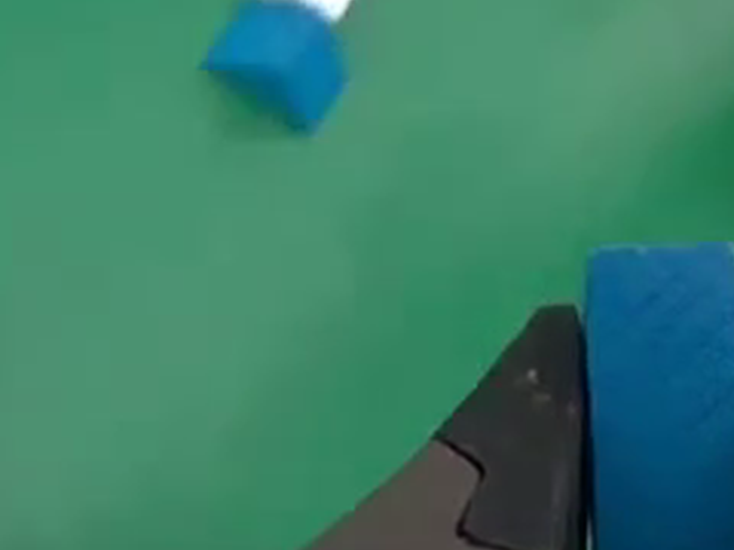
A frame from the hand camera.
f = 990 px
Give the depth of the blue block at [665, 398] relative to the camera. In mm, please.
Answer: About 83 mm
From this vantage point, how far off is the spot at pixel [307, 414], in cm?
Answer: About 29.9 cm
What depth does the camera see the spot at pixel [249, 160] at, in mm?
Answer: About 317 mm
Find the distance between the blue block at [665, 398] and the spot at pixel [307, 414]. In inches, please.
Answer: About 8.8 in
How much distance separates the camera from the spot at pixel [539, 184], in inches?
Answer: About 14.2 in
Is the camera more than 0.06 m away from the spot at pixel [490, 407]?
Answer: Yes
